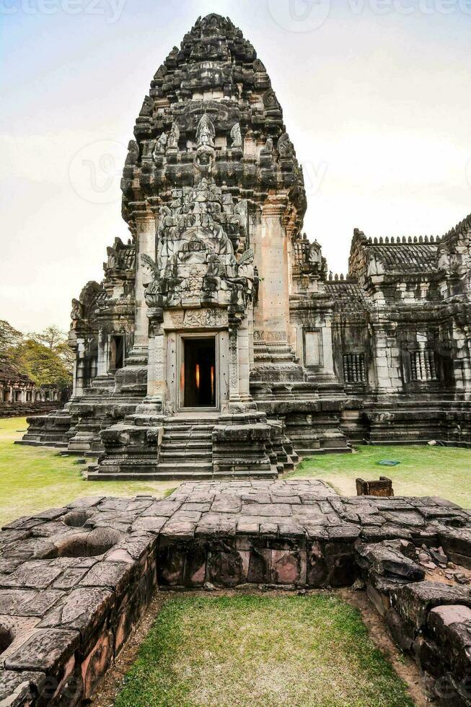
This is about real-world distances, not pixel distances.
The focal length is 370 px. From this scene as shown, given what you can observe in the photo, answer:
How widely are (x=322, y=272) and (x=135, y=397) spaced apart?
843 cm

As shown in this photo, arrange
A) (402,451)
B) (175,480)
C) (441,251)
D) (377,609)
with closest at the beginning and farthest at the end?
(377,609) < (175,480) < (402,451) < (441,251)

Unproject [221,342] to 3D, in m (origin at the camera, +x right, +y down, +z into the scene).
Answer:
(-0.37, -0.29, 9.49)

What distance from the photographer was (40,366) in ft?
141

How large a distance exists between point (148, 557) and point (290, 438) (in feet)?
24.7

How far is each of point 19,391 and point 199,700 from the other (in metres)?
34.6

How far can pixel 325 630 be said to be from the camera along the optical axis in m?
2.96

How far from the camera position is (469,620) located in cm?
237

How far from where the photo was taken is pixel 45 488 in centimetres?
729

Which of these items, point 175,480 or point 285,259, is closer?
point 175,480

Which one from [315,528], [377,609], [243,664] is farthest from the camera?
[315,528]

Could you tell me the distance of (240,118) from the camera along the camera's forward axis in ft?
46.1

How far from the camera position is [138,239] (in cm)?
1324

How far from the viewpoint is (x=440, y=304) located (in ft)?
45.6

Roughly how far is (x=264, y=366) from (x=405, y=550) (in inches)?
319

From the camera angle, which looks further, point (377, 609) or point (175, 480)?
point (175, 480)

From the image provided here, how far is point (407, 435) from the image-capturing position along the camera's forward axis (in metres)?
12.9

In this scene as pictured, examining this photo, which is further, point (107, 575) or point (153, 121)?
point (153, 121)

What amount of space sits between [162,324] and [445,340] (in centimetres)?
1068

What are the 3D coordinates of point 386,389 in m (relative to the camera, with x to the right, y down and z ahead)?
(5.67, 1.34, 13.79)

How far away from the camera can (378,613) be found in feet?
10.4

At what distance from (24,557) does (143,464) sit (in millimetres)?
4509

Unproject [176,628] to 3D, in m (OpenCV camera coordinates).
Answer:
(-0.48, 2.24, 3.00)
